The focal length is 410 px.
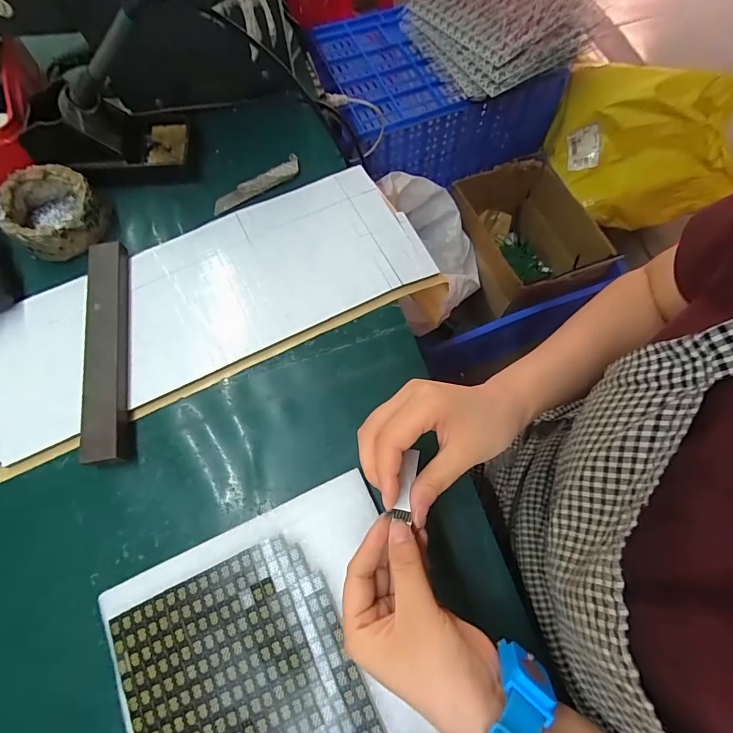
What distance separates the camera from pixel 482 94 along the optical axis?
90.3 centimetres

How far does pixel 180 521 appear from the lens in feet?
1.063

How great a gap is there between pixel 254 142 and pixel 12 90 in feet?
0.744

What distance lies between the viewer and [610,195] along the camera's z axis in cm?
105.6

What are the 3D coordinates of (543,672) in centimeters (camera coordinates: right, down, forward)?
(9.8, 17.0, 21.9)

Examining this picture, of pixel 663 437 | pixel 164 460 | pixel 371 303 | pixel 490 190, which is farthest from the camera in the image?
pixel 490 190

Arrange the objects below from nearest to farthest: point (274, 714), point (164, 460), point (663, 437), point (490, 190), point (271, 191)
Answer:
point (663, 437) → point (274, 714) → point (164, 460) → point (271, 191) → point (490, 190)

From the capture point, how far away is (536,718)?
0.641 ft

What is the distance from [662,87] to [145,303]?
1149mm

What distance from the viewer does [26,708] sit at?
0.925ft

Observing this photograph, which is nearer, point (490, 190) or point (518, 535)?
point (518, 535)

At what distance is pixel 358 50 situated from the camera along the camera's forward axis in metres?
0.972

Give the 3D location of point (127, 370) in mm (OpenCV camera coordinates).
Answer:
(-210, 5, 365)

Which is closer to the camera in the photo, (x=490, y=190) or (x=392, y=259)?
(x=392, y=259)

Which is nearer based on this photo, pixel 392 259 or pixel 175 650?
pixel 175 650

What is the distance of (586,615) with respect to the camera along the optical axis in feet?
0.631

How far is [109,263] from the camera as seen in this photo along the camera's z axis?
0.389 metres

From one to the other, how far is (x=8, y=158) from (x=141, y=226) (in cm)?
13.6

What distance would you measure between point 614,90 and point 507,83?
26.0 cm

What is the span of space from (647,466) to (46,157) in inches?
22.05

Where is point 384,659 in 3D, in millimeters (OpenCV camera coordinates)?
(10, 162, 220)

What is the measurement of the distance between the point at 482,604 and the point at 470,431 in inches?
5.48

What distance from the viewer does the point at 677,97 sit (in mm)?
921
